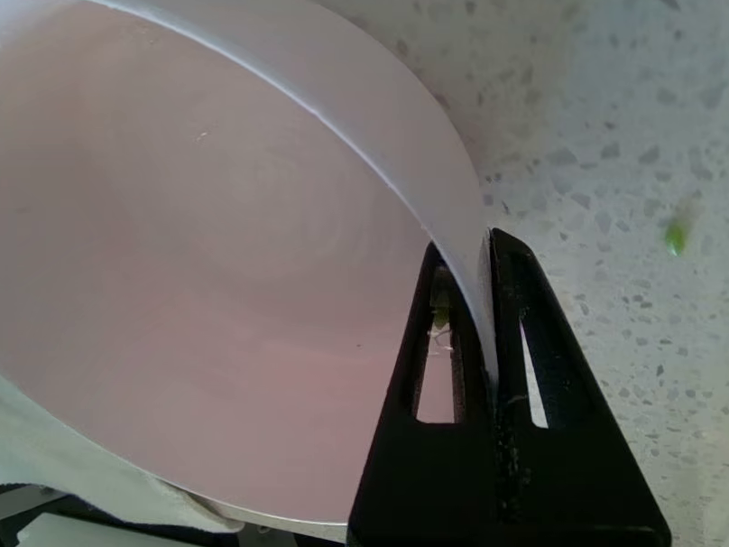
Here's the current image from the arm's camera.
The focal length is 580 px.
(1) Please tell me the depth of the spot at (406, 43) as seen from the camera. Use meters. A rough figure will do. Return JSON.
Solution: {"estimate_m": 0.13}
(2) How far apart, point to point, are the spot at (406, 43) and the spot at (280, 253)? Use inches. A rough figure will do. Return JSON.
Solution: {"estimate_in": 3}
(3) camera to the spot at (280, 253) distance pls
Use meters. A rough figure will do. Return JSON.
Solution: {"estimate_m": 0.17}
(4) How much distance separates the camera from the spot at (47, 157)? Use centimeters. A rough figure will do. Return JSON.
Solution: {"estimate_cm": 15}
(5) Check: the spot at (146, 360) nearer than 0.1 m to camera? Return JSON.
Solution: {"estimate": false}
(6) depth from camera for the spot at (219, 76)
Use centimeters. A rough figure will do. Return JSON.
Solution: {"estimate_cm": 15}
